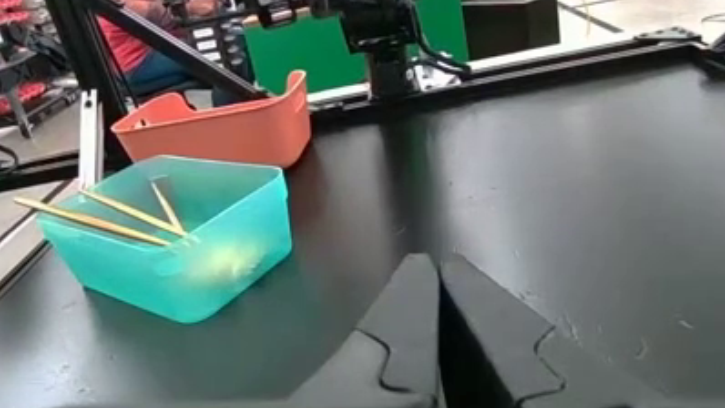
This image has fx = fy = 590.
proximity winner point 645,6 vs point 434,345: Point 434,345
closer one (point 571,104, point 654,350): Point 654,350
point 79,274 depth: 49 centimetres
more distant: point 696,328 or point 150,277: Point 150,277
